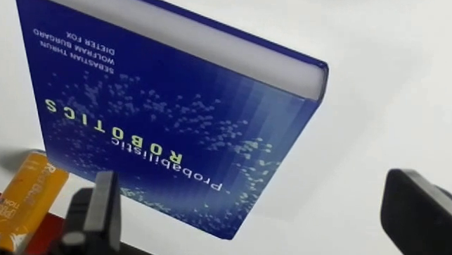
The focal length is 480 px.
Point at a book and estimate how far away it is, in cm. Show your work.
Pixel: (178, 102)
Opposite edges: (27, 56), (285, 154)
Apparent size = sqrt((285 - 27)^2 + (154 - 56)^2) = 276 px
Physical size: about 20.1 cm
Depth = focal length * physical size / apparent size = 480 * 20.1 / 276 = 35.0 cm
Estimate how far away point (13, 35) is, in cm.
41.2
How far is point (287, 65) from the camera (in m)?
0.296
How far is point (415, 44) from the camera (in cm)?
26.3
